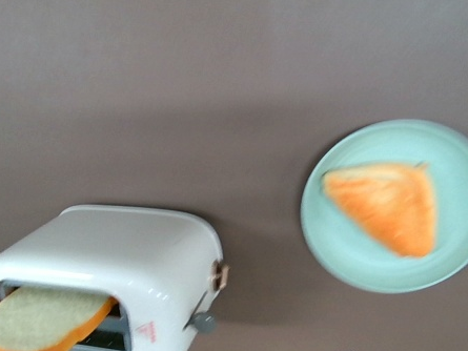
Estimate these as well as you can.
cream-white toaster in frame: Yes.
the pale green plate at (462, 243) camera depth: 0.450 m.
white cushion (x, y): Can't see any white cushion.
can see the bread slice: Yes.
